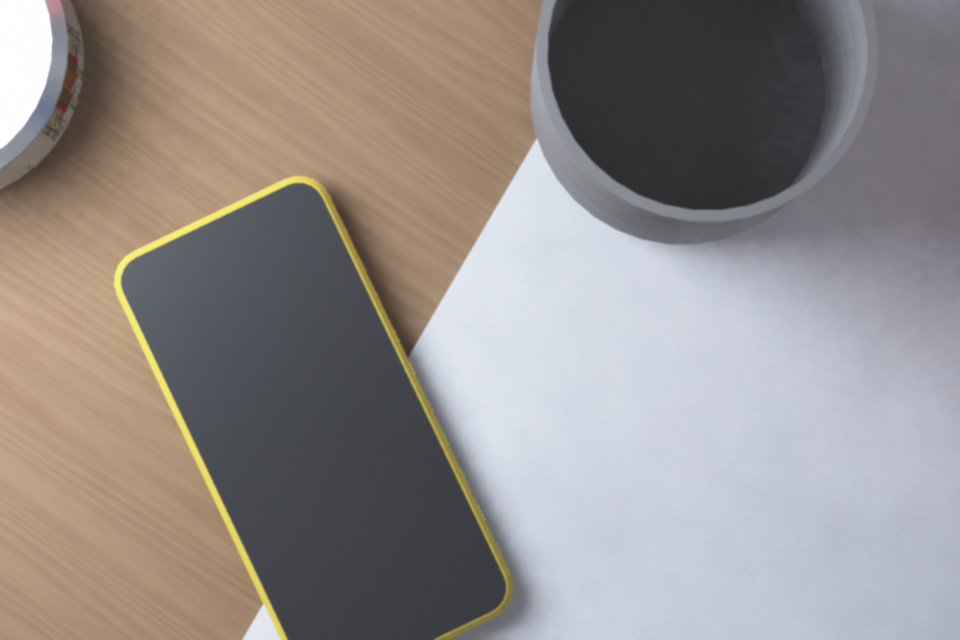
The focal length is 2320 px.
Prompt: Next, the distance between the phone at pixel (x=312, y=424) and the surface at (x=613, y=65). In inches, please.
Response: 5.5 inches

Prompt: How far is the surface at (x=422, y=427) from me, looking through this camera (inches)?
Response: 26.9 inches

Prompt: How far does the surface at (x=272, y=310) lie from the point of view of this shot (inches)?
Response: 27.0 inches

Prompt: How far is the phone at pixel (x=312, y=424) from where the picture was taken (inches)?
Response: 26.9 inches

Prompt: Depth estimate for the surface at (x=407, y=2), please. In inches, please.
Response: 27.6 inches

Prompt: does the camera sit more than 17 inches from the surface at (x=812, y=370)
Return a boolean.
Response: true

